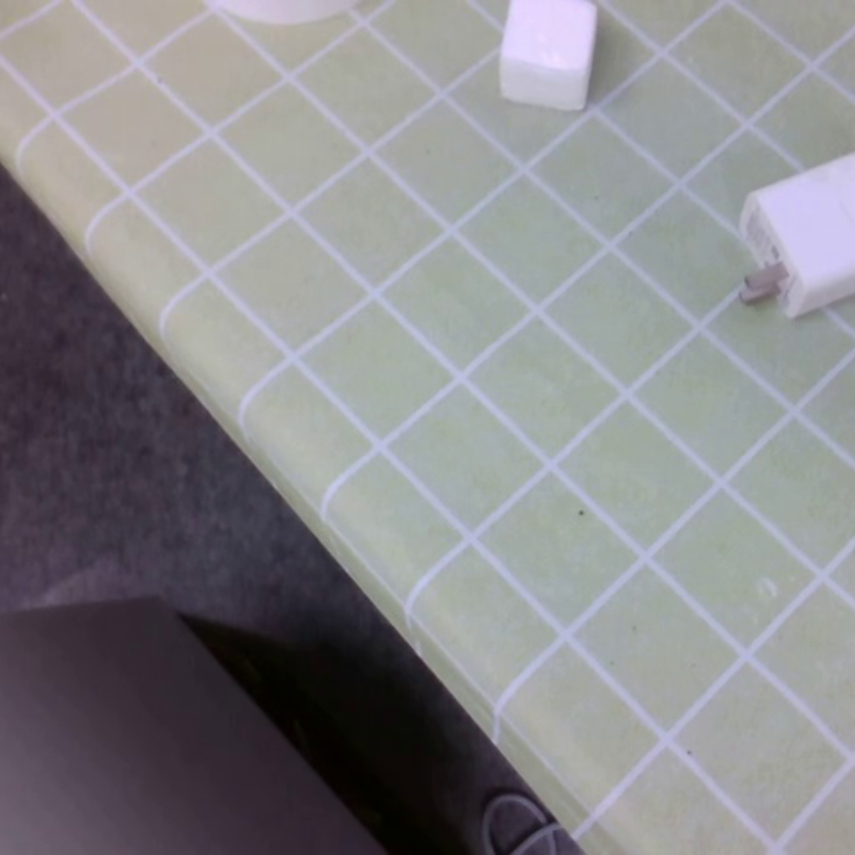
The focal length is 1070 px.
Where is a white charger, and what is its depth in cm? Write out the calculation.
Position in the image: (832, 230)
Edges: (798, 175), (847, 296)
Span in pixels = sqrt((847 - 798)^2 + (296 - 175)^2) = 131 px
Physical span ≈ 4.8 cm
Distance from the camera = focal length * physical span / span in pixels = 1070 * 4.8 / 131 = 39.2 cm
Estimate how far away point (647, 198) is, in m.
0.423
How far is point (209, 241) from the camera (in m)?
0.412
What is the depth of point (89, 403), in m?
1.099
